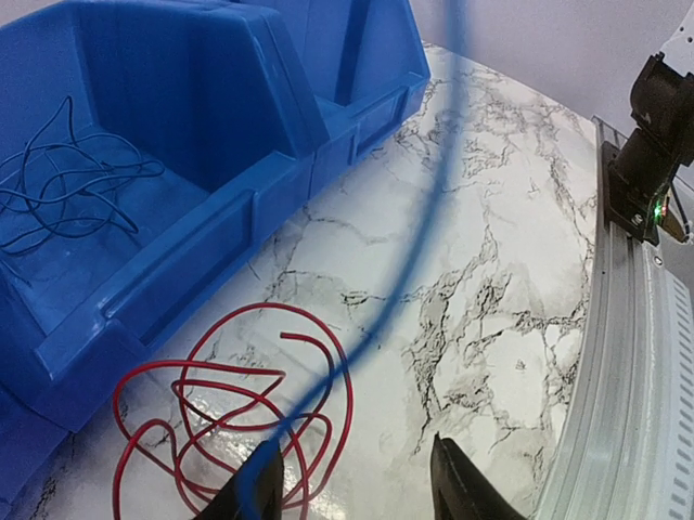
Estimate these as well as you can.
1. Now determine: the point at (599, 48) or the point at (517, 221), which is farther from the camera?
the point at (599, 48)
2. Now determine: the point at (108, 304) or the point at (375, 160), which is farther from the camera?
the point at (375, 160)
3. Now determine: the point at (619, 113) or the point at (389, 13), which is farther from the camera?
the point at (619, 113)
